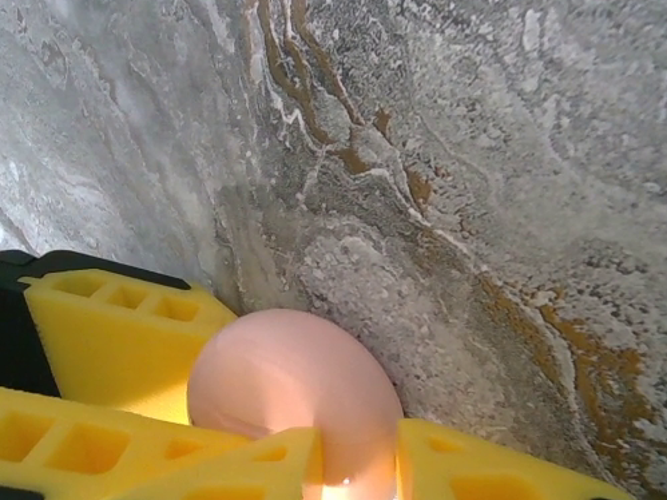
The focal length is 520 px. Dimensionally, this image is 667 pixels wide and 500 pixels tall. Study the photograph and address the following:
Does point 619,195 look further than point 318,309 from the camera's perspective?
No

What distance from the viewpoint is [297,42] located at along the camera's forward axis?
0.098 meters

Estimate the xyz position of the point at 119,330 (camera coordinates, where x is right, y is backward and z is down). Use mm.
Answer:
(-50, -123, 19)

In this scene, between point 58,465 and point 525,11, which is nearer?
point 525,11

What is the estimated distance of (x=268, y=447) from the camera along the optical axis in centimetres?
8.2

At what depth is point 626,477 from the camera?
7.4 cm

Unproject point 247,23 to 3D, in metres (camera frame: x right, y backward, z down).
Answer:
(-0.017, -0.106, -0.046)

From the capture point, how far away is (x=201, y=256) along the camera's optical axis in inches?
5.77

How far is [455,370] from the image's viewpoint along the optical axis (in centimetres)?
9.2

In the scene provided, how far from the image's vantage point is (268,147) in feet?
0.370

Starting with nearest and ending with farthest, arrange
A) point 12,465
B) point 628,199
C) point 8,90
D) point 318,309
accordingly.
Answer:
point 628,199
point 12,465
point 318,309
point 8,90

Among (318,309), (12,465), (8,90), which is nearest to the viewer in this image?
(12,465)

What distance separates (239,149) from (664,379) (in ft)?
0.306

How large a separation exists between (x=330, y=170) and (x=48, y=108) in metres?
0.151

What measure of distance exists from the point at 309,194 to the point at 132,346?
0.187 feet

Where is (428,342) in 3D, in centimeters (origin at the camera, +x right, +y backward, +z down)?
(1.7, -9.5, 1.7)

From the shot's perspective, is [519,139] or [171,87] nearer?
[519,139]

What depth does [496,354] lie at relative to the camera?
0.279 ft

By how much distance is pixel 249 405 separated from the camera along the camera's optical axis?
0.100 meters

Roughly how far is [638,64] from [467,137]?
0.081ft

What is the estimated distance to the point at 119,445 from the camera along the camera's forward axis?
0.312 feet

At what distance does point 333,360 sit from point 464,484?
34 mm

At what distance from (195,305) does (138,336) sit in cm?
1.7
